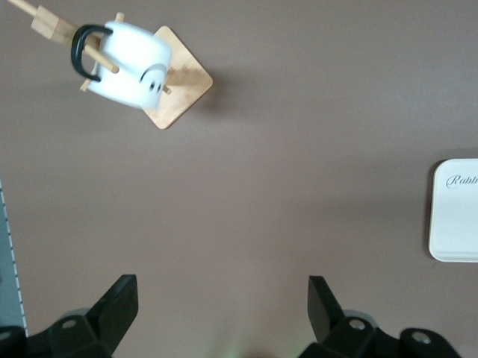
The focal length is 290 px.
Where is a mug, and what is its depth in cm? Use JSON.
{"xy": [142, 55], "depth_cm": 34.6}
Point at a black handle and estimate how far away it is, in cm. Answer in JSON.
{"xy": [80, 36], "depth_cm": 31.5}
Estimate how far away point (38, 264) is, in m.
0.757
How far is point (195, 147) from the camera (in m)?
0.654
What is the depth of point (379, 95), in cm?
58.9
